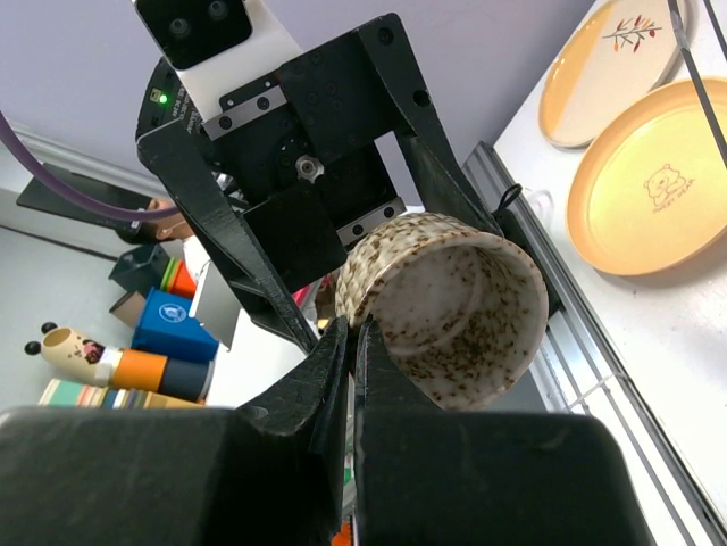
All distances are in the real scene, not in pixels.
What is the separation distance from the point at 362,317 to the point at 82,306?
304.2 centimetres

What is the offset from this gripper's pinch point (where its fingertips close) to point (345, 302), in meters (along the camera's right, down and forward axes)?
(-0.004, -0.008, 0.003)

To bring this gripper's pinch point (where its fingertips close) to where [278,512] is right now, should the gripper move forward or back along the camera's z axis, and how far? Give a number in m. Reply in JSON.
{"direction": "back", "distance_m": 0.100}

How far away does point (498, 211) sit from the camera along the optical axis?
0.651 m

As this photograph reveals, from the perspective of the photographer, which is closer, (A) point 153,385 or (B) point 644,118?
(B) point 644,118

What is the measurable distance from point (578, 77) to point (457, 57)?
0.189 m

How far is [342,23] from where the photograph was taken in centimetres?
64.7

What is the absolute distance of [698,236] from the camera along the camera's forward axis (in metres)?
0.388

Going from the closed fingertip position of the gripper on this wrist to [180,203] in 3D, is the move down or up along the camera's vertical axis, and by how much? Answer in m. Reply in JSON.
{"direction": "up", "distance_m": 0.046}

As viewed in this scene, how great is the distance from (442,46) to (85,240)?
9.575 ft

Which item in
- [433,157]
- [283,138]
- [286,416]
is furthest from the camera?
[283,138]

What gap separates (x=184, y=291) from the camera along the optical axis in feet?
8.932

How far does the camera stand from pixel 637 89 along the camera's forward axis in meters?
0.503

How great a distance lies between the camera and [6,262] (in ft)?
8.599

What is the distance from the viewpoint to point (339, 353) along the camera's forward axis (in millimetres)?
108

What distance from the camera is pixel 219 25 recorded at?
0.190 m

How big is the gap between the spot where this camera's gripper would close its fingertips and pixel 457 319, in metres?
0.058

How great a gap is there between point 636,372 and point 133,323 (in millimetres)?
2795

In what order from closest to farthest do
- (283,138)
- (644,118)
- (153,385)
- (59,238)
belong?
(283,138) → (644,118) → (153,385) → (59,238)

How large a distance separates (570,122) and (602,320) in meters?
0.283

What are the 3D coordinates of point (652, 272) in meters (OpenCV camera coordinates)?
(0.255, 0.002, 0.401)

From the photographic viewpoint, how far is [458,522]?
2.9 cm

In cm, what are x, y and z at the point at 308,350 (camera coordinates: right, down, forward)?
(-2.3, 2.9, 16.3)

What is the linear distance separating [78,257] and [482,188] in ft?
9.421

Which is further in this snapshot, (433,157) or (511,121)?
(511,121)

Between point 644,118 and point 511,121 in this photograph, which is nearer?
point 644,118

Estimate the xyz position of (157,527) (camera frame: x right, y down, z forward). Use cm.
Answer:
(-1.4, 1.7, 2.9)
